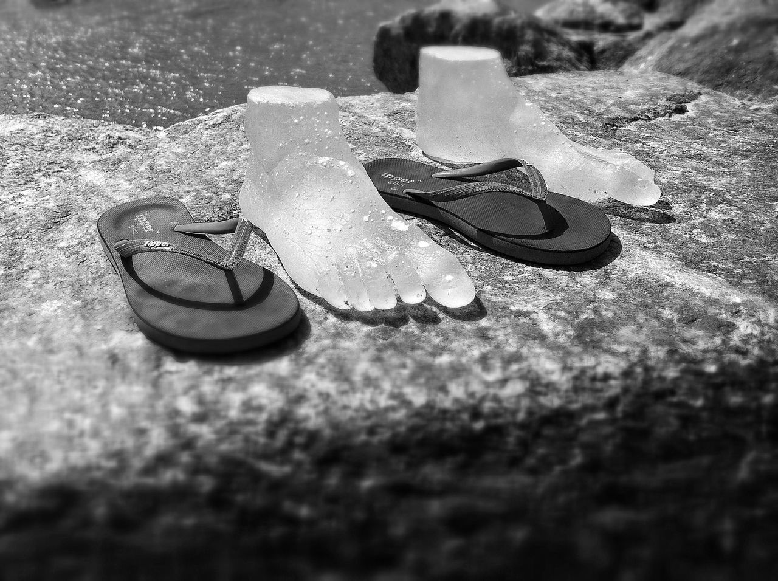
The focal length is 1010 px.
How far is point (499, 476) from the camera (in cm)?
70.4
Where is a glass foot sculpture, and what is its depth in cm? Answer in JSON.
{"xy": [512, 128], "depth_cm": 103.2}
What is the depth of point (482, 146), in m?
1.066
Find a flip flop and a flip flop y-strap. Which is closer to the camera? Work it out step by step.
Flip flop: at (496, 209), depth ~ 92.1 cm
Flip flop y-strap: at (191, 252), depth ~ 80.1 cm
Depths: 80.1 < 92.1
Closer: flip flop y-strap
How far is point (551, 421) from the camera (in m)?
0.723
